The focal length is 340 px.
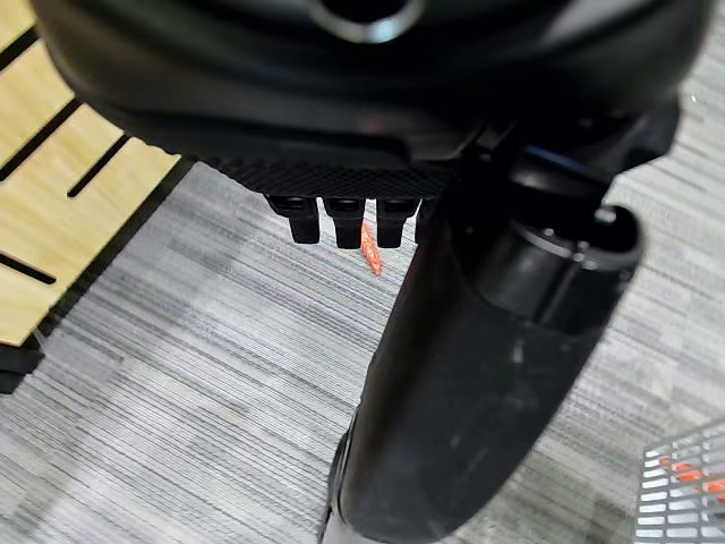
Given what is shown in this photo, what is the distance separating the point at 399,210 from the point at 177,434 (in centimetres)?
66.0

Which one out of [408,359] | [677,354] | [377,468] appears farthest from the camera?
[677,354]

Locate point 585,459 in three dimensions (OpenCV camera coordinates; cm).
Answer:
(38.6, 32.7, 64.9)

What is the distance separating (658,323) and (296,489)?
0.818 metres

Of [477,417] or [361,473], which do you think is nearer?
[477,417]

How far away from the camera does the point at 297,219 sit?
0.145m

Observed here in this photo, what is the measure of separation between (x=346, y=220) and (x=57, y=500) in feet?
2.456

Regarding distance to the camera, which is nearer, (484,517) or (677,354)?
(484,517)

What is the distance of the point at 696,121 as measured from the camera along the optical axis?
982 millimetres

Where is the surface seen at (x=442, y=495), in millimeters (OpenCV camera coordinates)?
(18, 59, 97)

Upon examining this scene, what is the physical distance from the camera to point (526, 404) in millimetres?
76

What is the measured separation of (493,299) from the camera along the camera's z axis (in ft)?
0.204

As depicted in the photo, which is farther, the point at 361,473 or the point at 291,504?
the point at 291,504

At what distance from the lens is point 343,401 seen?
64.3 cm

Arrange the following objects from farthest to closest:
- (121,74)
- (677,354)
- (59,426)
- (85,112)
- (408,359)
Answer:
(677,354) → (59,426) → (85,112) → (408,359) → (121,74)

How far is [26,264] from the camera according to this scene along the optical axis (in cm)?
49.6

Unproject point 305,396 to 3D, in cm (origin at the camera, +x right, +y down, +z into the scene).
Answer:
(-13.8, 20.6, 64.1)

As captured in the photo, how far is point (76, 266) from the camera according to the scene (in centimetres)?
57.7

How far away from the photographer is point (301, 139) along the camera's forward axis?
0.061m

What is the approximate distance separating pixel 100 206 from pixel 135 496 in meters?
0.479

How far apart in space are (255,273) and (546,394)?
698 mm

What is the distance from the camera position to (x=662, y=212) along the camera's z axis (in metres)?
0.862

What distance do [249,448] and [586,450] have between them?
621 millimetres
